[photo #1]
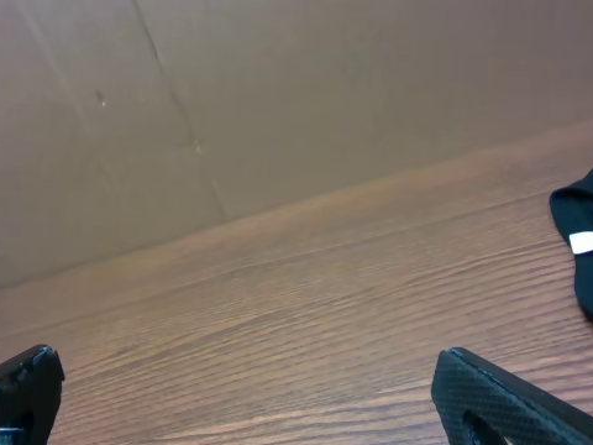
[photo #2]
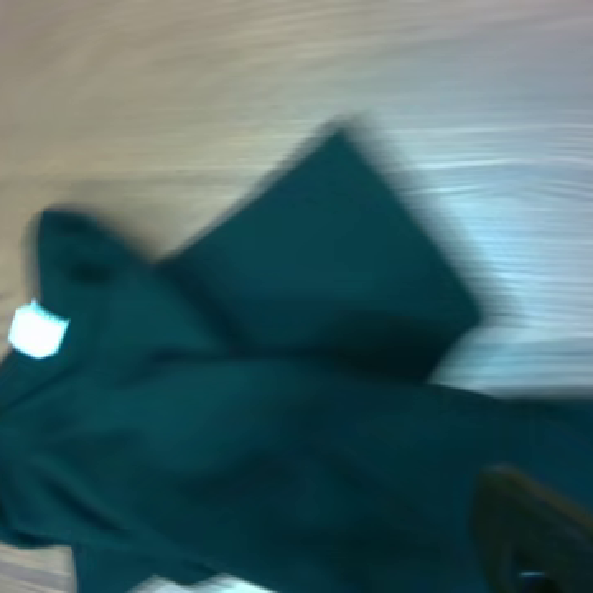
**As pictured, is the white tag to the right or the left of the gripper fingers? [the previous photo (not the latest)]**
Right.

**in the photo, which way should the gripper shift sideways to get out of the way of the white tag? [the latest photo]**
Right.

